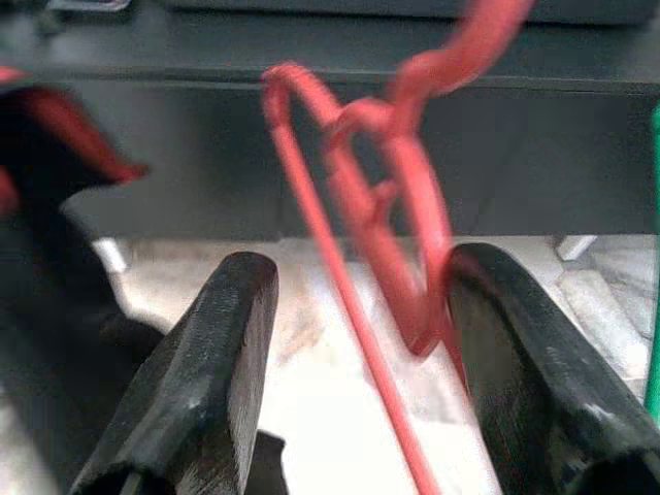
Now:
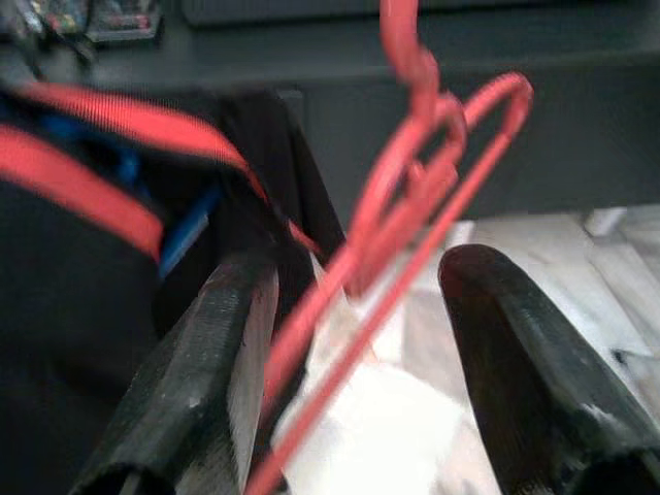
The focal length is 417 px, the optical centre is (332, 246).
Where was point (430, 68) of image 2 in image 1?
moved
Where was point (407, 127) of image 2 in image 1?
moved
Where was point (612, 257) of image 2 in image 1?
[579, 282]
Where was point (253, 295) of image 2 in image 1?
on the gripper
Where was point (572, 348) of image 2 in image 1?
on the gripper
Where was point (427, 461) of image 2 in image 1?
[378, 477]
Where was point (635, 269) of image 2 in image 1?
[601, 296]
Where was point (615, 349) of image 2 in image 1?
hidden
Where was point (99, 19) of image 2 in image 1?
out of view
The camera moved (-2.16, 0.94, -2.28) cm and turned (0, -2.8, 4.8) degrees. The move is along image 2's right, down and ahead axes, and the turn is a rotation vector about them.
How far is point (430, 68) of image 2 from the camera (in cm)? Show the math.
Same point in image 1: it moved, so can't triangulate
Depth by eye ≈ 11.6 cm
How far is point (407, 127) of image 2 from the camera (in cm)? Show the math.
Same point in image 1: it moved, so can't triangulate
Depth by eye ≈ 13.0 cm
